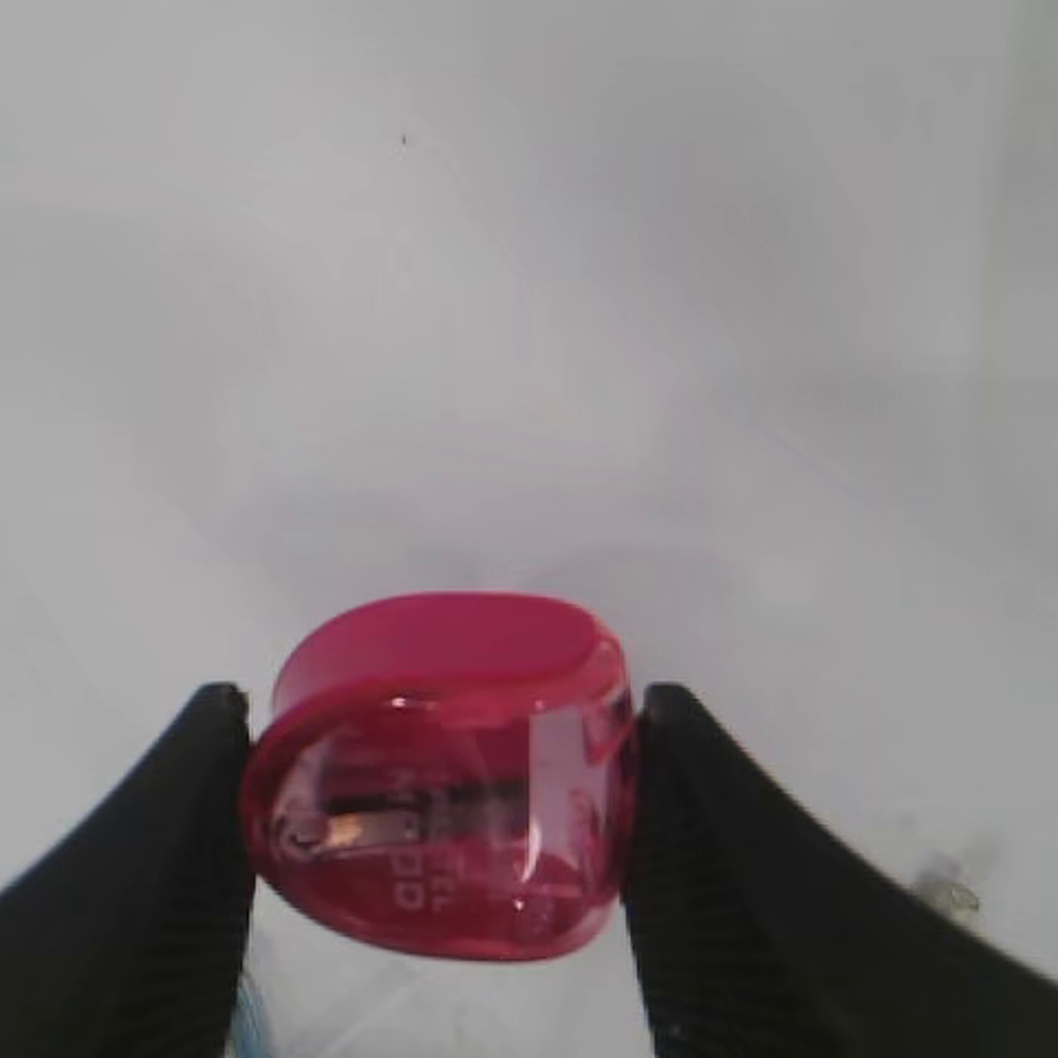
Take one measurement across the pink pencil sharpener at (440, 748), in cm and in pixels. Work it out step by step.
Real span: about 3.7 cm
Endpoints: (430, 956), (448, 593)
Apparent span = sqrt((448 - 430)^2 + (956 - 593)^2) = 363 px
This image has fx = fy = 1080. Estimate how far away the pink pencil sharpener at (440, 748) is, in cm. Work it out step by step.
Distance = focal length * real span / apparent span = 1080 * 3.7 / 363 = 11.0 cm
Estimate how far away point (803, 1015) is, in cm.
6.4
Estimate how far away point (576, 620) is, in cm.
11.1
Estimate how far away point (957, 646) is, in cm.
17.4
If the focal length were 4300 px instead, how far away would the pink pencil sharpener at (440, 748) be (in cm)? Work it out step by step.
Distance = focal length * real span / apparent span = 4300 * 3.7 / 363 = 43.8 cm
